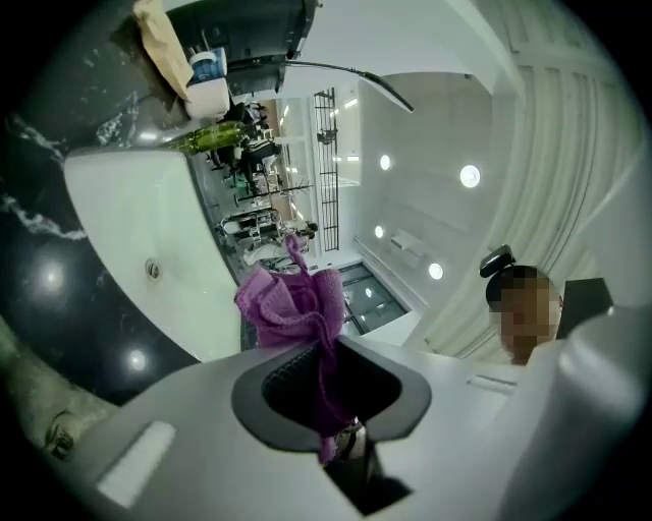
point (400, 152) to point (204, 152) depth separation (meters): 3.78
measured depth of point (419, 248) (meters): 4.71
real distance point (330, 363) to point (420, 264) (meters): 5.71
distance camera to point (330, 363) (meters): 0.10
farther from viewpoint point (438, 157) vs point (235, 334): point (438, 157)
